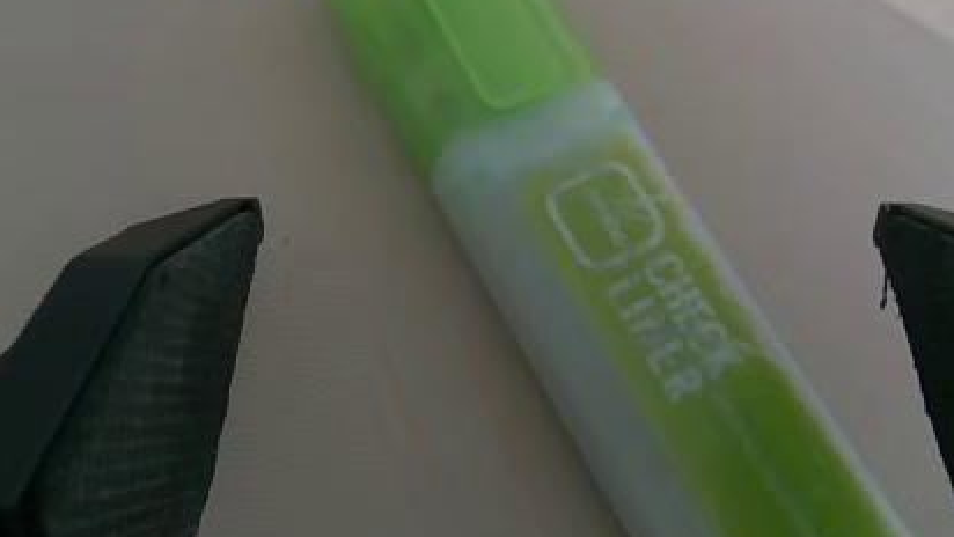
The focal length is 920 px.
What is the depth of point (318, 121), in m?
0.120
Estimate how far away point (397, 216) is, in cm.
11.7
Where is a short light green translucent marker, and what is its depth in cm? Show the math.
Pixel: (644, 309)
Edges: (552, 400), (735, 279)
Apparent span = sqrt((735 - 552)^2 + (400 - 279)^2) = 219 px
True span ≈ 2.4 cm
Distance from the camera = focal length * true span / apparent span = 920 * 2.4 / 219 = 10.1 cm
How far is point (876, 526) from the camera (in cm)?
9.2
